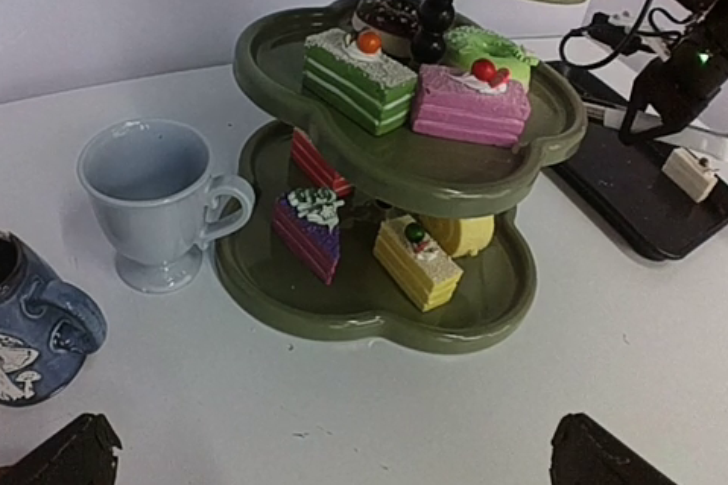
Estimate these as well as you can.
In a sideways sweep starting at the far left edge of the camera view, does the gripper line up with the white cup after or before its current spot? before
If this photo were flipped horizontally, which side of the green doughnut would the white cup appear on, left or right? right
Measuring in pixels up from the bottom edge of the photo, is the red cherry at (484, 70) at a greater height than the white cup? yes
